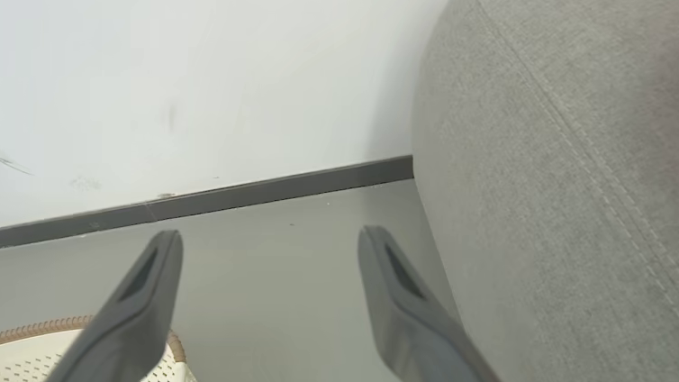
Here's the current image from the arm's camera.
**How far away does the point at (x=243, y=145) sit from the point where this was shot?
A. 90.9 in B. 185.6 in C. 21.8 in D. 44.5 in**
C. 21.8 in

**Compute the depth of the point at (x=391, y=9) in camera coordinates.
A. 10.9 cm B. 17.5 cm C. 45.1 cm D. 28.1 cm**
C. 45.1 cm

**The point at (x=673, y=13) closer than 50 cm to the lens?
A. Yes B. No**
A. Yes

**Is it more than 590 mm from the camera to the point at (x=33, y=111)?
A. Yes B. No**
B. No

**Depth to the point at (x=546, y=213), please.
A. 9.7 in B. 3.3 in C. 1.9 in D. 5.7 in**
A. 9.7 in

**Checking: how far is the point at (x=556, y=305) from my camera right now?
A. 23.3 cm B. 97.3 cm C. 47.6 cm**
A. 23.3 cm

